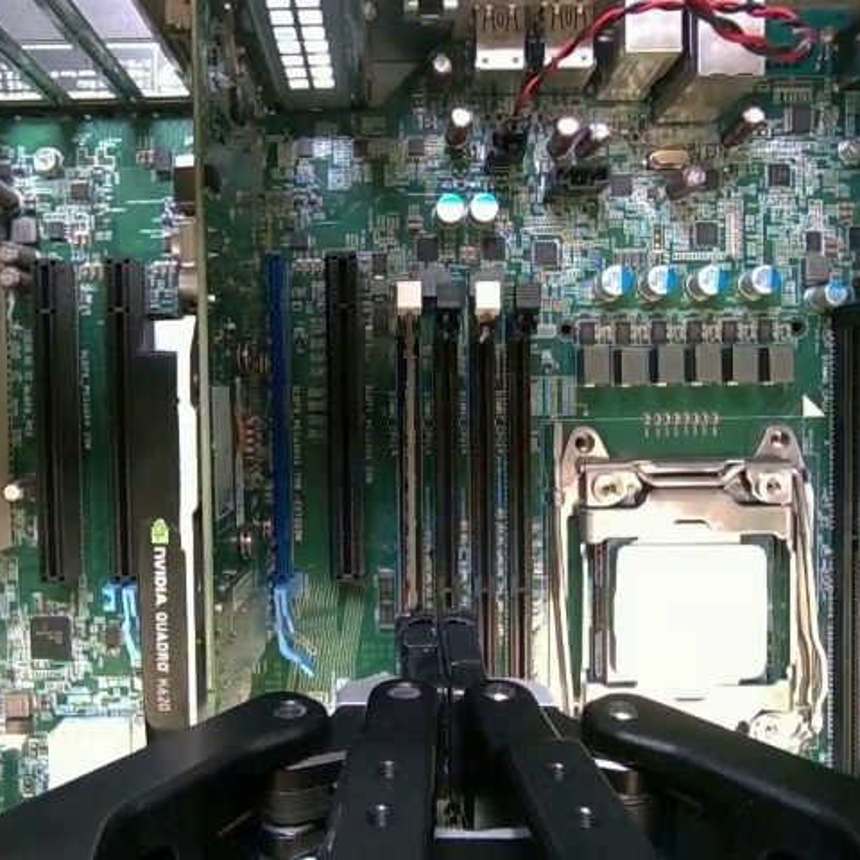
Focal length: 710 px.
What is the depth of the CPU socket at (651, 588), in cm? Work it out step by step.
Actual span ≈ 7.5 cm
Opposite edges: (552, 589), (816, 587)
Span in the image = √((816 − 552)² + (589 − 587)²) = 264 px
Distance from the camera = focal length × actual span ÷ span in the image = 710 × 7.5 ÷ 264 = 20.2 cm
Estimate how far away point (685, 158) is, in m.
0.197
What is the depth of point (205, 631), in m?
0.135
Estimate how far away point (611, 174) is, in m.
0.201
